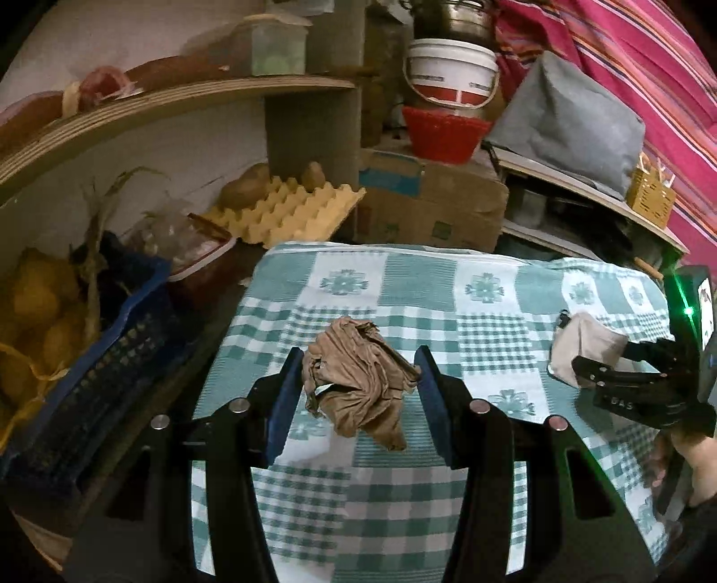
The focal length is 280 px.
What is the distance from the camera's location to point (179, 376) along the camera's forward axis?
0.276 meters

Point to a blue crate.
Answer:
[93, 352]

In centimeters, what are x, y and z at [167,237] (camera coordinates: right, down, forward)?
(-25.6, -6.5, 30.3)

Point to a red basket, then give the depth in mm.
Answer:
(442, 132), 560 mm

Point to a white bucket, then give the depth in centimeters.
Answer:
(450, 72), 59.5 centimeters

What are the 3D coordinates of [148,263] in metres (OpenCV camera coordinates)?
(-0.227, -0.024, 0.236)

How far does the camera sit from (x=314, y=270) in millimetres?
304

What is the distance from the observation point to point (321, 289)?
282 millimetres

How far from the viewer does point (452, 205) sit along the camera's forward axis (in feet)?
1.932

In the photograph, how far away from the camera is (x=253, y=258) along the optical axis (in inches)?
17.31

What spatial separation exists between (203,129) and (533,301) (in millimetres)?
649

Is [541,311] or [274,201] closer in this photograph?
[541,311]

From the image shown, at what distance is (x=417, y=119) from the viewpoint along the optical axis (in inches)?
22.12

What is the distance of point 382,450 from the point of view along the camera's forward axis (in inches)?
6.33

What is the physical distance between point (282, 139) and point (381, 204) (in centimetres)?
31.1

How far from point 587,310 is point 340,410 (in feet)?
1.132

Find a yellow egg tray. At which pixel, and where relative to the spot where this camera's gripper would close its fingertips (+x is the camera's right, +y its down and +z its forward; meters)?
(291, 215), offset (-0.129, -0.172, 0.388)

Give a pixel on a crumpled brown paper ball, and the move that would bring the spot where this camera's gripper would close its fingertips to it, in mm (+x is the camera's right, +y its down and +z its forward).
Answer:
(356, 381), offset (-1, -1, -37)

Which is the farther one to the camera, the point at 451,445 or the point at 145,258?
the point at 145,258

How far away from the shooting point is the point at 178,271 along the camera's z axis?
0.290 m

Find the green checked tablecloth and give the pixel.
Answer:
[403, 278]

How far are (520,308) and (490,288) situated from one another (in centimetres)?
4.3

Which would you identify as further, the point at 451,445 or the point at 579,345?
the point at 579,345
